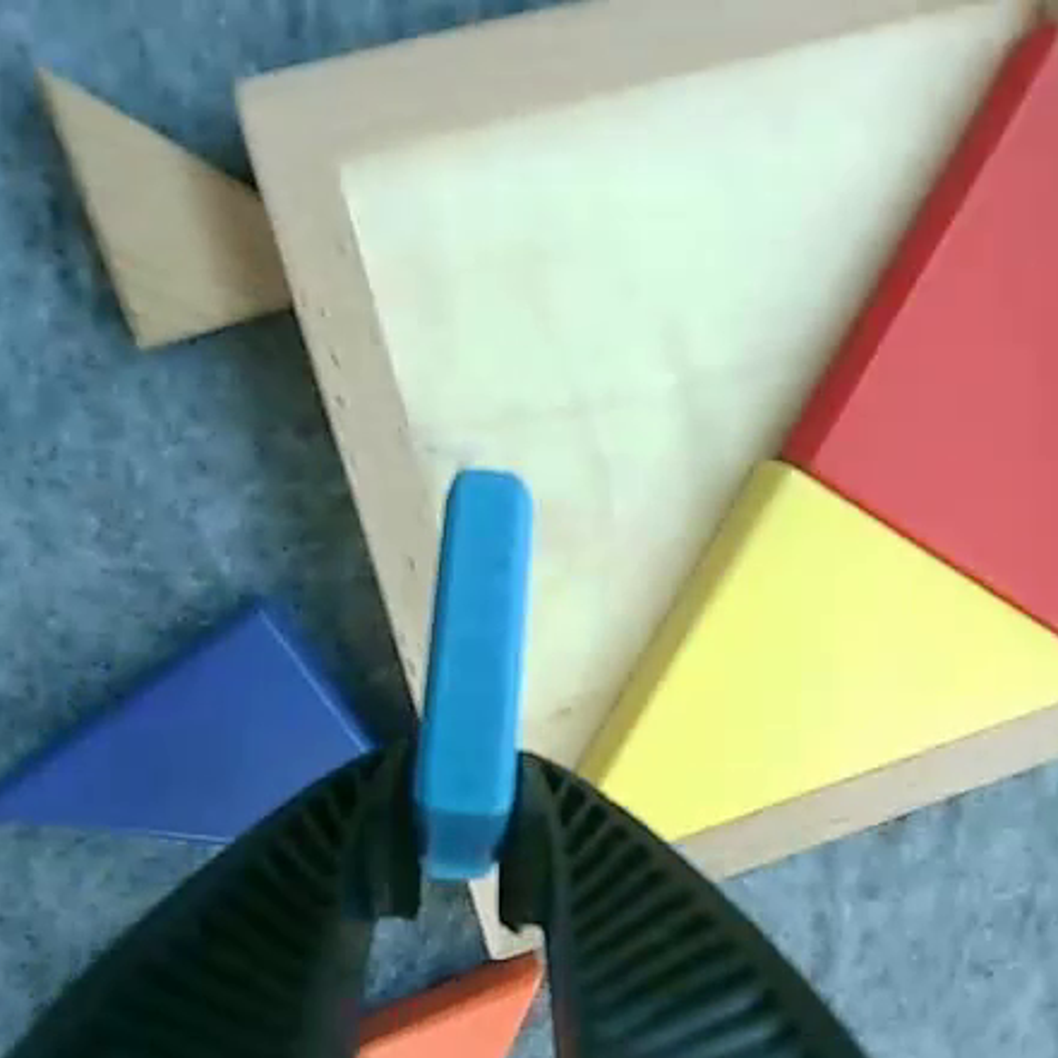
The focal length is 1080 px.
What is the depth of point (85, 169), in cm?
13.1
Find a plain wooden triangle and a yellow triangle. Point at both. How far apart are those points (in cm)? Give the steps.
Plain wooden triangle: at (161, 229), depth ≈ 13.4 cm
Yellow triangle: at (843, 660), depth ≈ 16.1 cm
Offset in the image plane ≈ 10.8 cm
Depth offset = 16.1 − 13.4 = 2.7 cm
Total distance = √(offset in the image plane² + depth offset²) = √(10.8² + 2.7²) = 11.1 cm
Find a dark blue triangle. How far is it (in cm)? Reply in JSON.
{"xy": [195, 747], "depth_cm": 14.6}
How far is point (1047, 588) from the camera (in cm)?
16.6
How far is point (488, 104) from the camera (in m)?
0.135
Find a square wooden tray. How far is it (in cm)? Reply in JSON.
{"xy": [308, 310], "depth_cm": 13.4}
